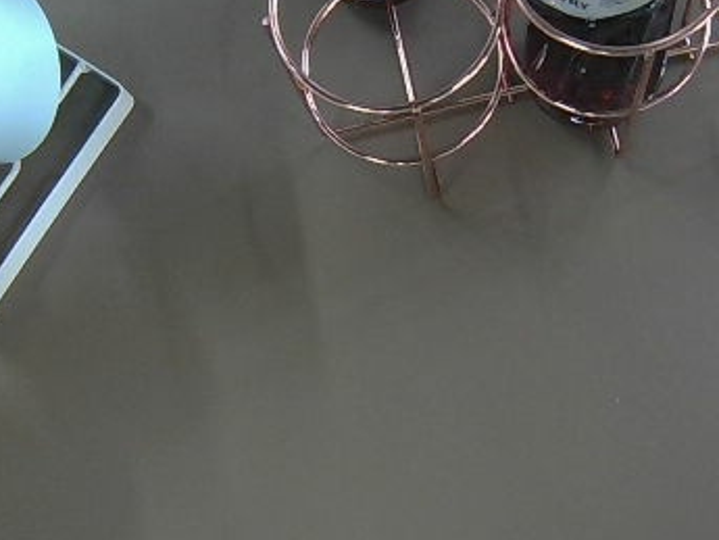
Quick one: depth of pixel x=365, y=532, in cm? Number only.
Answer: 44
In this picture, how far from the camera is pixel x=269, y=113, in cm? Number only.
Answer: 49
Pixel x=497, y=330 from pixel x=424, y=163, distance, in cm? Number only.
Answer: 9
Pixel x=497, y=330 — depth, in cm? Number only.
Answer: 45
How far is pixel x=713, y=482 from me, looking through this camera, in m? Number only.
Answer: 0.42
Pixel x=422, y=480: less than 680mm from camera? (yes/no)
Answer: Yes.
